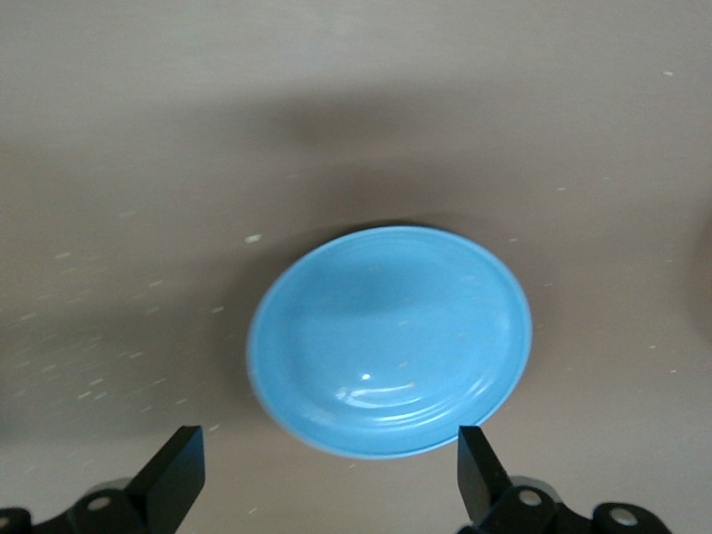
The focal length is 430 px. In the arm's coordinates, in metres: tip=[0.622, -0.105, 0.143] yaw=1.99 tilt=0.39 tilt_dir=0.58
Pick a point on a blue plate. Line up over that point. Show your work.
Blue plate: pixel (391, 338)
Going straight down, the gripper lands at: (330, 270)
Error right in the picture ≈ 0.042 m
Error up in the picture ≈ -0.061 m
Picture right, in the arm's axes = (cos(yaw), sin(yaw)) = (cos(1.99), sin(1.99)) = (-0.407, 0.913)
Picture up, in the arm's axes = (-sin(yaw), cos(yaw)) = (-0.913, -0.407)
Move = error right · picture right + error up · picture up = 0.042 · (-0.407, 0.913) + (-0.061) · (-0.913, -0.407) = (0.039, 0.063) m
Goal = tip + move = (0.622, -0.105) + (0.039, 0.063) = (0.661, -0.042) m
Length of the move = √(0.039² + 0.063²) = 0.074 m
Already lined up (within 0.02 m)? 0.074 ≥ 0.02, so no
